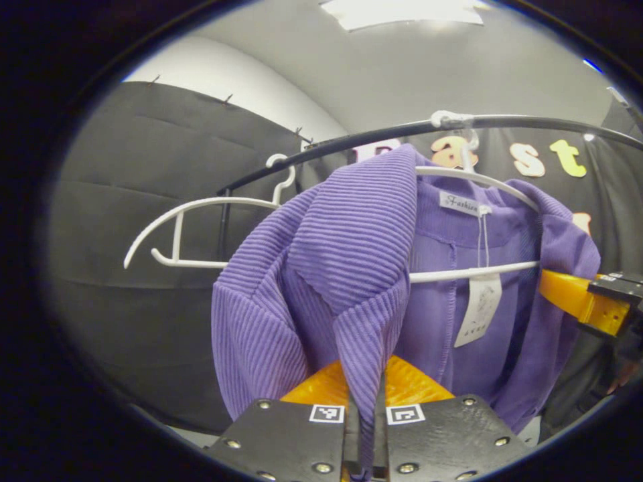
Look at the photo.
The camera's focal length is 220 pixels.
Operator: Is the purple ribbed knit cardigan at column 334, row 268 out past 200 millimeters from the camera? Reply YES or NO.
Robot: NO
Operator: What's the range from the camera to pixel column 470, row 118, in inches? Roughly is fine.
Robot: The camera is 6 inches from pixel column 470, row 118.
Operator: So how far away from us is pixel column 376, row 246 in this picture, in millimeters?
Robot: Somewhere near 106 millimeters.
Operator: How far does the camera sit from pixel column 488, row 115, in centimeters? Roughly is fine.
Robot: I'd estimate 15 centimeters.
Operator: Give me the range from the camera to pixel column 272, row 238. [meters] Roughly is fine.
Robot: Roughly 0.13 meters.
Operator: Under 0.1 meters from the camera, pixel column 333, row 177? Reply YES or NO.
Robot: NO
